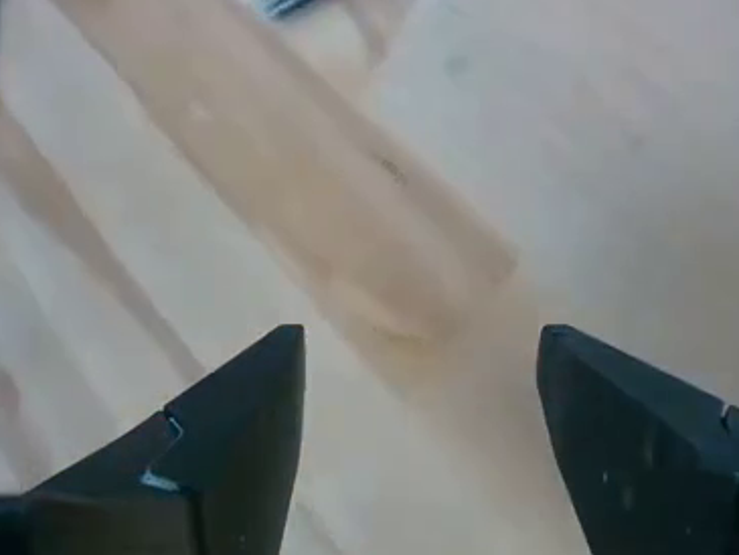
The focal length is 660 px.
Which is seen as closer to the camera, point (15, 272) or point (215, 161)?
point (215, 161)

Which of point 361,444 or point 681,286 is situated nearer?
point 681,286

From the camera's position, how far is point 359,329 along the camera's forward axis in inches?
5.81

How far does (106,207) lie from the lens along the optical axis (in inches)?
7.86

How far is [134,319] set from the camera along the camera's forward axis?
19.9cm

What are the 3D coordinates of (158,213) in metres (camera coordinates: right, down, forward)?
(-0.059, -0.018, 0.184)

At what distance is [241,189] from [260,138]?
0.014 m

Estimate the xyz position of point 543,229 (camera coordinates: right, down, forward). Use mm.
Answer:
(32, -9, 119)

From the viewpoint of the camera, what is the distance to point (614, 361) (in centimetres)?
8.9

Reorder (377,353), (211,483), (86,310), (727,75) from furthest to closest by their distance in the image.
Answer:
(86,310), (377,353), (727,75), (211,483)

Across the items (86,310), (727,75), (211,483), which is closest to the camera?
(211,483)

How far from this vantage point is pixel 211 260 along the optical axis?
0.570ft

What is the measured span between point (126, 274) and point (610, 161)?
0.145 m

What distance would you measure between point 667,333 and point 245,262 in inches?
3.94

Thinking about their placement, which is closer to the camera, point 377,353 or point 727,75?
point 727,75

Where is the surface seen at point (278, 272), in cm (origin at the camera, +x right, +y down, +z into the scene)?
(-2.2, -0.1, 16.0)

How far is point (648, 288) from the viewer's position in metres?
0.109

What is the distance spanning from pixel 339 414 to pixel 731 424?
9.8 cm

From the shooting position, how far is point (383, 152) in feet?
0.448

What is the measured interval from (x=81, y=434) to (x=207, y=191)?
0.363 ft

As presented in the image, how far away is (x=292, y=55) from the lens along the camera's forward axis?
14.7 centimetres

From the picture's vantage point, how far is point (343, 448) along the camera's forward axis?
0.156 metres
